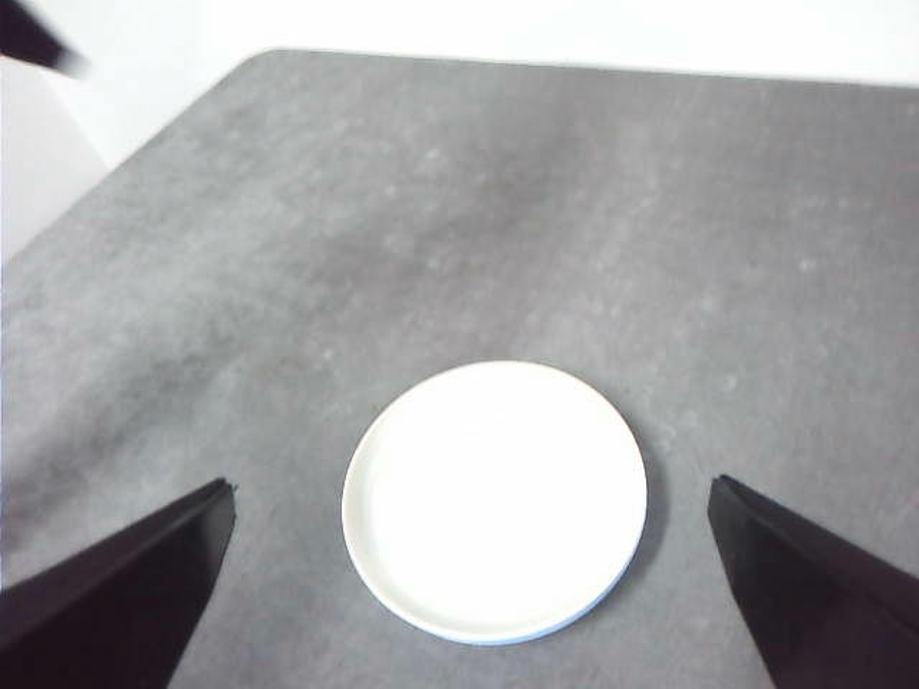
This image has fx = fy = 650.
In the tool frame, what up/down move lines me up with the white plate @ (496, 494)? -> down by 194 millimetres
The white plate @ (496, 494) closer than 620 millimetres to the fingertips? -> yes
